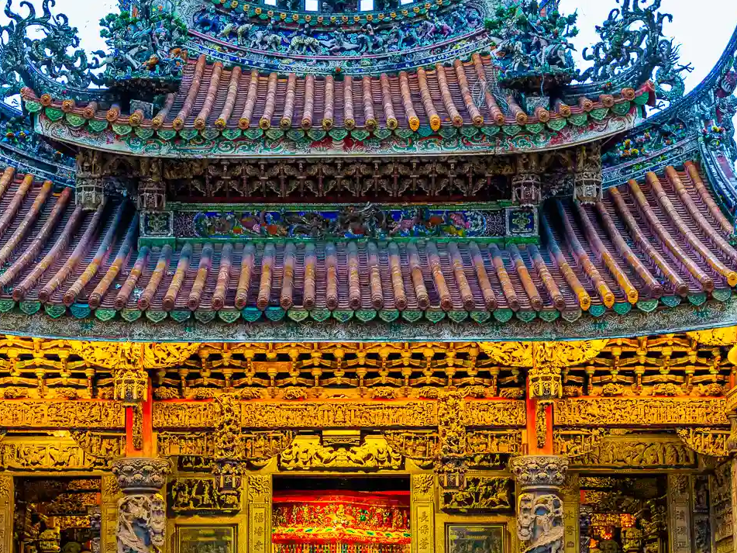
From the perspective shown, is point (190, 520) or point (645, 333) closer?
point (645, 333)

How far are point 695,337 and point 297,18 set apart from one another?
698cm

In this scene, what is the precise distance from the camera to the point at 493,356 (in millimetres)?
15175

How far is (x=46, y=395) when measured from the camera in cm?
1616

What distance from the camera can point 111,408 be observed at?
1606 centimetres

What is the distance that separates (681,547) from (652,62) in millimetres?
5732

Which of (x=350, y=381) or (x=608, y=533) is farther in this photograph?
(x=608, y=533)

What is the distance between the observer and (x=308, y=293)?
14.7m

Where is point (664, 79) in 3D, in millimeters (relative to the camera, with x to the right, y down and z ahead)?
(3420, -2272, 17471)

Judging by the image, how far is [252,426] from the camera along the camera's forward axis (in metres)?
16.7

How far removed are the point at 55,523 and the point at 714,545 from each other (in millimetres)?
8625

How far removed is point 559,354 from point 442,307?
1.48 metres

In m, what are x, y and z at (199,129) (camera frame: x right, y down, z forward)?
(-1.80, -1.57, 15.99)

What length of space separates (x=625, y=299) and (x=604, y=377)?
82.8 inches

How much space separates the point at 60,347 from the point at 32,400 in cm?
138

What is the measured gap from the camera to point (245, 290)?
48.8 feet

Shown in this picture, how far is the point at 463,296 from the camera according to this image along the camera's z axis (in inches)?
581

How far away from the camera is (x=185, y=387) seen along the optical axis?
16485mm

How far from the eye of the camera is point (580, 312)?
14476 millimetres

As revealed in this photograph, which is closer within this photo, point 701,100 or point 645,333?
point 645,333

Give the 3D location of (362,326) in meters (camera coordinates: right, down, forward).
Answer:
(-0.06, 0.49, 14.56)
